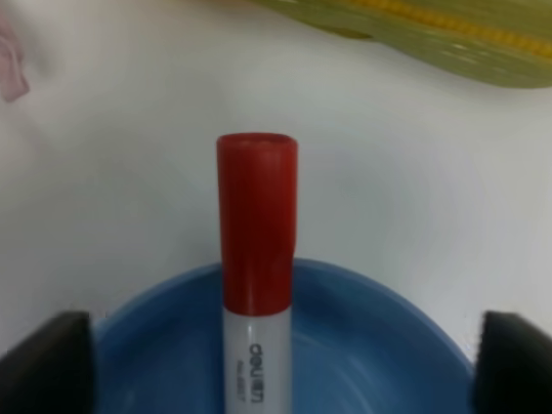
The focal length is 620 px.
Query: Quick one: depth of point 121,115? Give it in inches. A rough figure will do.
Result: Depth: 8 in.
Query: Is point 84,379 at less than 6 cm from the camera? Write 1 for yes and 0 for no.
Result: 0
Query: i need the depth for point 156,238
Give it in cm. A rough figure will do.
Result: Somewhere near 21 cm.
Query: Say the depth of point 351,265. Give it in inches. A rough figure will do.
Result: About 8 in.
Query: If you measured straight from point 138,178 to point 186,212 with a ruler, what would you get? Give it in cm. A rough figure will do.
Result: About 2 cm, straight-line.
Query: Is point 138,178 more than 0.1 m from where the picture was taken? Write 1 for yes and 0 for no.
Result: 1
